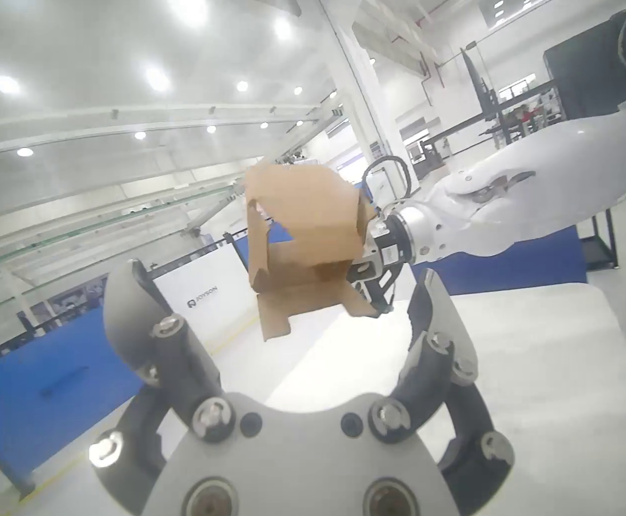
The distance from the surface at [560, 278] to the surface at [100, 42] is 5.65 metres.
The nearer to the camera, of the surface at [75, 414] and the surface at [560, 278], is the surface at [560, 278].
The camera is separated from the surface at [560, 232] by 0.52 metres.
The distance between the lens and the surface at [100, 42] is 3.13 metres.
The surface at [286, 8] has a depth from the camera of 5.02 metres.
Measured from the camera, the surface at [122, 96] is 3.79 metres away.
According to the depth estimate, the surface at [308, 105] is 6.40 metres from the camera.
